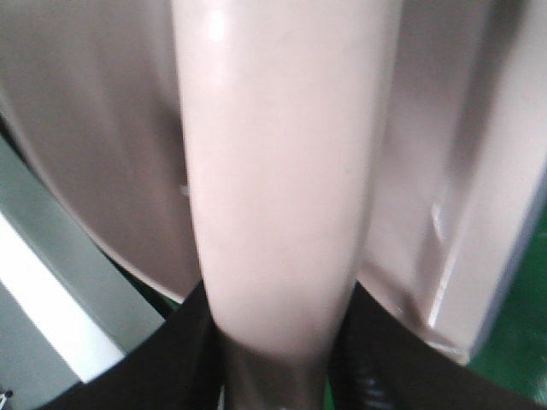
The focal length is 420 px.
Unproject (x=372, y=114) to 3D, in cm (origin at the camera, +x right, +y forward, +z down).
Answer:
(1.7, 7.4, -1.3)

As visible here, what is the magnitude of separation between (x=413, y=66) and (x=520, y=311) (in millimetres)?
100

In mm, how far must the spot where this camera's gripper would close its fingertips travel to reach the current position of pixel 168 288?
56

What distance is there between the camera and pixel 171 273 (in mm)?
162

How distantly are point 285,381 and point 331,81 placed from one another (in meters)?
0.06

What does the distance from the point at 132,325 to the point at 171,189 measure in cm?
10.5

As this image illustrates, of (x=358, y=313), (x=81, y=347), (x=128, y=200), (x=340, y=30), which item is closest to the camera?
(x=340, y=30)

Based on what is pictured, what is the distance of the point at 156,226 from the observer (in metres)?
0.16

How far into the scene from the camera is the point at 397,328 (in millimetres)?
83

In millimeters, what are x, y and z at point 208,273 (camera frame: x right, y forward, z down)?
(-15, 95, 19)

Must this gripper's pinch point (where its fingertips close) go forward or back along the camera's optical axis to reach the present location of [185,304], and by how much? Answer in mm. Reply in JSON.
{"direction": "back", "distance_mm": 26}

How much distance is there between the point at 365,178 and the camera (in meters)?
0.08

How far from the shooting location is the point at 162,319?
0.788 feet

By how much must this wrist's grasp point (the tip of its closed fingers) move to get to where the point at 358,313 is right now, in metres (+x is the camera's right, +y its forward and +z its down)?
(0.018, -0.031, -0.004)

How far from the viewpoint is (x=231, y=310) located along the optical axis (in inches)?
3.46

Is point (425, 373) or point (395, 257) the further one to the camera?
point (395, 257)

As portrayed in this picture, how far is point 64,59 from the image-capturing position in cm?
13.0

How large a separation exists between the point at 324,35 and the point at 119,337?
0.21 meters

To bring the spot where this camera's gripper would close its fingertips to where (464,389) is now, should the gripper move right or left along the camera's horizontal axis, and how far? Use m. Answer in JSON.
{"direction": "right", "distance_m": 0.027}

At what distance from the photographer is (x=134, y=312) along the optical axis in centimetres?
23.9

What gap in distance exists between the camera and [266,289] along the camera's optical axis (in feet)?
0.27

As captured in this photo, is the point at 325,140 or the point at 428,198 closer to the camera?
the point at 325,140

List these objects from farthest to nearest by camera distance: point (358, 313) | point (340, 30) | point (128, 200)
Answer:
point (128, 200)
point (358, 313)
point (340, 30)

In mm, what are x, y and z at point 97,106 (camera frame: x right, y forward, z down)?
(-60, 145, -29)

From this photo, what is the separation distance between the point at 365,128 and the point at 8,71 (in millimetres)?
99

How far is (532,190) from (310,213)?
4.08 inches

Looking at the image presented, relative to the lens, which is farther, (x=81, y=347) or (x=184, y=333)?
(x=81, y=347)
